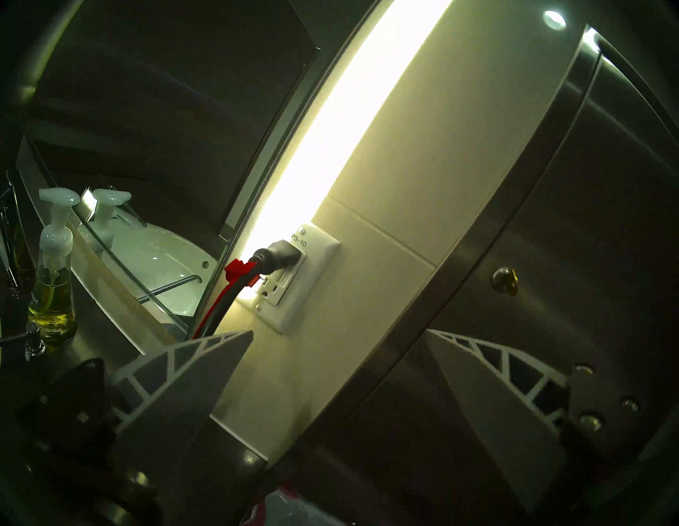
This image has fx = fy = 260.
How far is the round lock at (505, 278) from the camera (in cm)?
19.3
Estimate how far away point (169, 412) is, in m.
0.06
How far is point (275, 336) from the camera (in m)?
0.24
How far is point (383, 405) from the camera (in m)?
0.23
